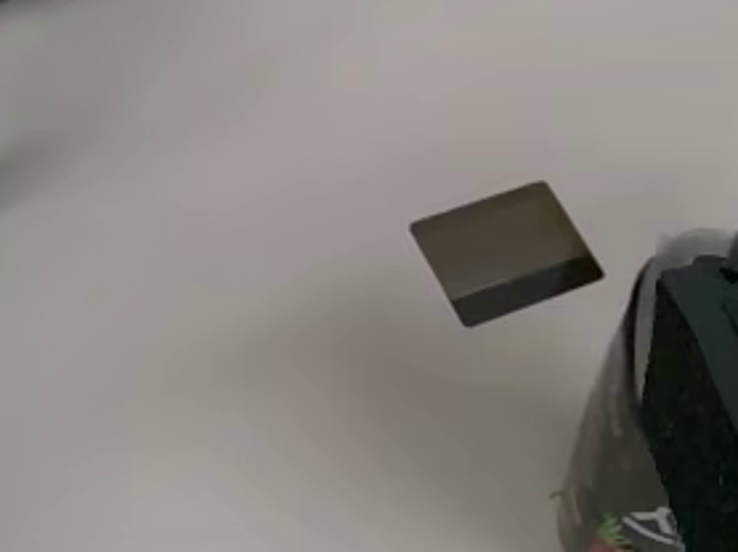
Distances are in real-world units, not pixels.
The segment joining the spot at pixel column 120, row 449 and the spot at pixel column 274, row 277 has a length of eighty-five millimetres.
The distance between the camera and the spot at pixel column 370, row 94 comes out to four hundred forty-nine millimetres.
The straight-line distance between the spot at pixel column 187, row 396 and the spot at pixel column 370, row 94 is one hundred fifty-nine millimetres.
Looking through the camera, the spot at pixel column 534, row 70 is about four hundred sixty millimetres away.
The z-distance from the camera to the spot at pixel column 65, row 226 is four hundred five millimetres.
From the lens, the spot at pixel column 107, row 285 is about three hundred ninety-two millimetres away.
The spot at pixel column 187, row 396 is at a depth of three hundred sixty-nine millimetres.
